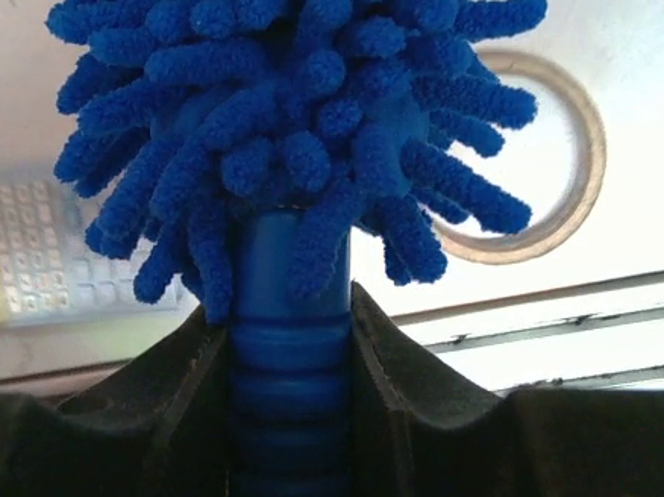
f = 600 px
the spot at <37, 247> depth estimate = 10.9 inches
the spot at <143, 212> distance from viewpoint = 4.3 inches
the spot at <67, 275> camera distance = 11.0 inches
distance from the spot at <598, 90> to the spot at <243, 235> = 8.4 inches
